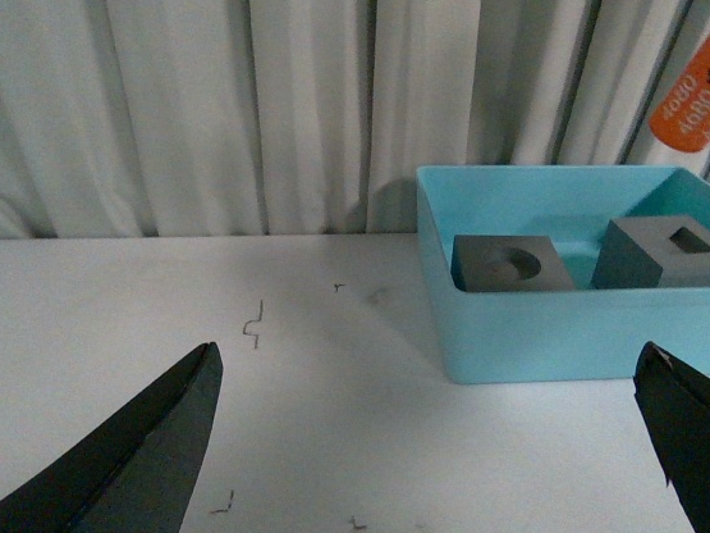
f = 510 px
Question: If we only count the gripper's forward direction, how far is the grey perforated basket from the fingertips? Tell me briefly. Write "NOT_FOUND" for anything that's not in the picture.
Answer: NOT_FOUND

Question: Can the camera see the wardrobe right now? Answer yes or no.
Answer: No.

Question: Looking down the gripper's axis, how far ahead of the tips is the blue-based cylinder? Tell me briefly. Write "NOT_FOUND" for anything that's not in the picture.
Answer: NOT_FOUND

